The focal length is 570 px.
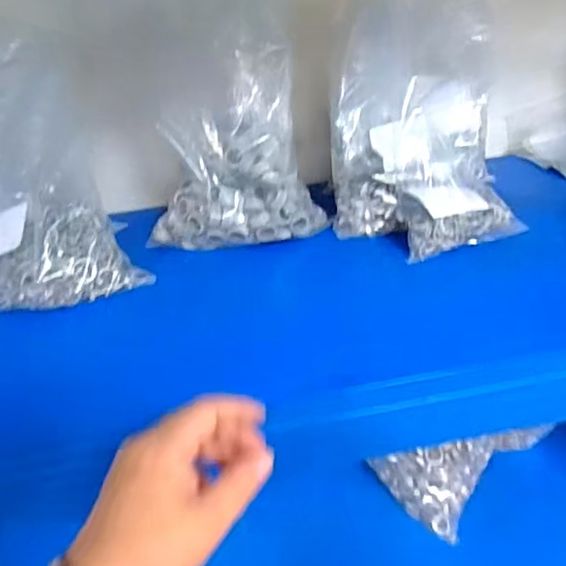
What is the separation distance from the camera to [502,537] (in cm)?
79.4

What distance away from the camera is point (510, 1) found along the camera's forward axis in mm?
688

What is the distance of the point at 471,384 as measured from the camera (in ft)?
2.33

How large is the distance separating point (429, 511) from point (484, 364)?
24.3 centimetres

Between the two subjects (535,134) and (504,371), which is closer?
(504,371)

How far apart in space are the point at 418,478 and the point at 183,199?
49.9 cm

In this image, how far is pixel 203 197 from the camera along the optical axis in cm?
59.5

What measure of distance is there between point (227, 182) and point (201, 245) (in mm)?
73

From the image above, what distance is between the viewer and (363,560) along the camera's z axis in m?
0.75

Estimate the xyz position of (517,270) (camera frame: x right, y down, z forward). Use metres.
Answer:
(0.257, -0.014, 0.628)

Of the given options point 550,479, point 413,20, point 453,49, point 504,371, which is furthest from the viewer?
point 550,479

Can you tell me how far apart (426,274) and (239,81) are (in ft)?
1.02

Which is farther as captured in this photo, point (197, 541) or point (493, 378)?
point (493, 378)

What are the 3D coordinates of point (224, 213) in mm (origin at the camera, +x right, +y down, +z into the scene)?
(-58, -70, 575)

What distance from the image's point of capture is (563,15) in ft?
2.29

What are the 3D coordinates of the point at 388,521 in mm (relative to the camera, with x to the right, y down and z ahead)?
(144, 324, 778)

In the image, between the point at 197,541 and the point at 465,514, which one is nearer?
the point at 197,541

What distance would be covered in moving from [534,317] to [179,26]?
1.593 ft

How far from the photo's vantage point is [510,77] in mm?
729

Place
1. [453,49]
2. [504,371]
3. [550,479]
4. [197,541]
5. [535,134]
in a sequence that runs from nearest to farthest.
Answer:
[197,541], [453,49], [504,371], [535,134], [550,479]

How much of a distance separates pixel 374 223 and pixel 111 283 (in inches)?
10.83

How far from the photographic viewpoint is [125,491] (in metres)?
0.28

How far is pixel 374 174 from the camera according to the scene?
59.0 cm
